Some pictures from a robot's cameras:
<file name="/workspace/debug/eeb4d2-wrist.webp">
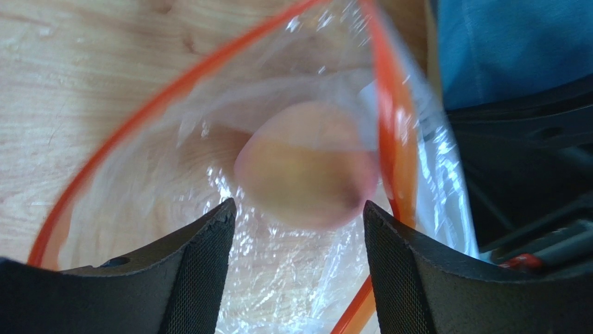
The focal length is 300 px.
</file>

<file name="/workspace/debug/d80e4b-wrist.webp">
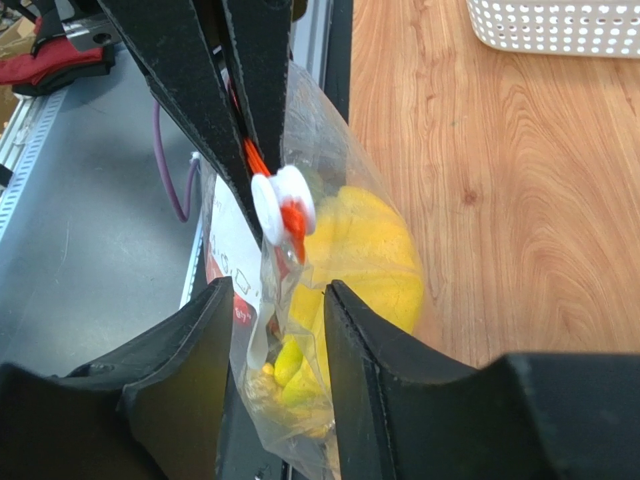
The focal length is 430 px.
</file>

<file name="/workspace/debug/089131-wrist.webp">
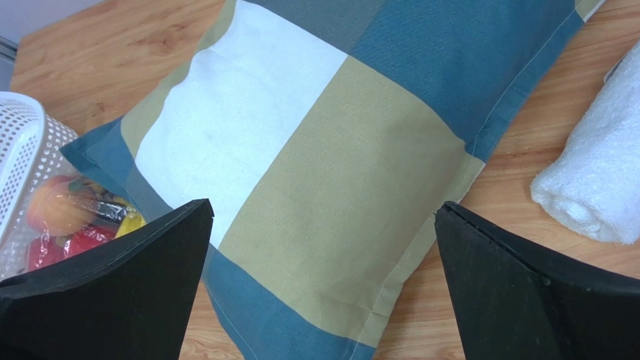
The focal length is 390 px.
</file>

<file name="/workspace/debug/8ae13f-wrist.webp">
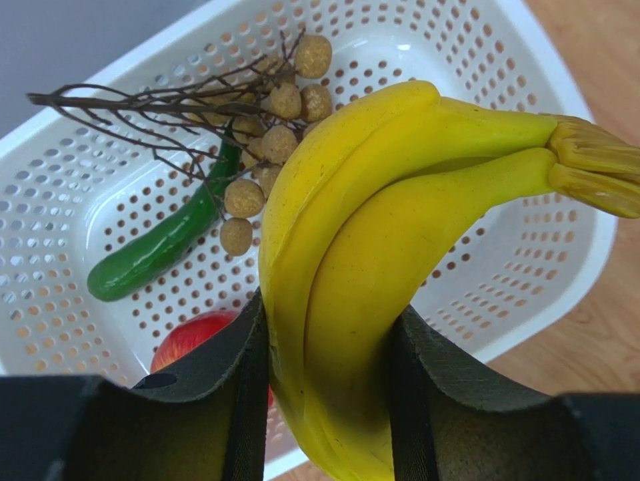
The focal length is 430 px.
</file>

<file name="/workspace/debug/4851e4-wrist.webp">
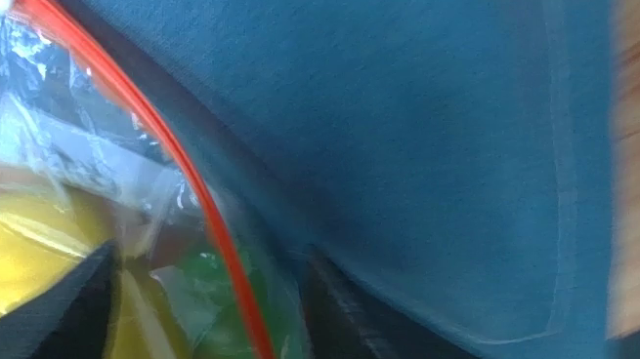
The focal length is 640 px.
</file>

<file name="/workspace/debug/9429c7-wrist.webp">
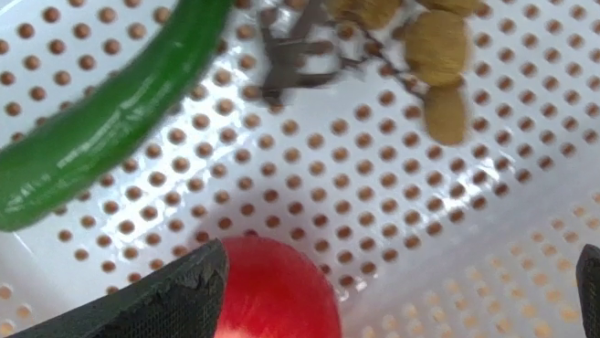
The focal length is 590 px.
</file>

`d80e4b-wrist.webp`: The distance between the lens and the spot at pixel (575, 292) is 34.0 centimeters.
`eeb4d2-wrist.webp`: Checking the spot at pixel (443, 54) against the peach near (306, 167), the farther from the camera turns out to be the peach near (306, 167).
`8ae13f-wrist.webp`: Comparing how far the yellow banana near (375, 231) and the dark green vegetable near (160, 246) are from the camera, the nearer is the yellow banana.
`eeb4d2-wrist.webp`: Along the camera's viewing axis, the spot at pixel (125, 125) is 15.1 centimeters out.
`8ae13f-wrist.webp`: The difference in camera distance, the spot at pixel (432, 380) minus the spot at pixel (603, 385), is -22.5 centimeters.
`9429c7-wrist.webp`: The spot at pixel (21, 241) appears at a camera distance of 27.2 centimeters.
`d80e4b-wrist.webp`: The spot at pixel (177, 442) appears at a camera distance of 7.1 centimeters.
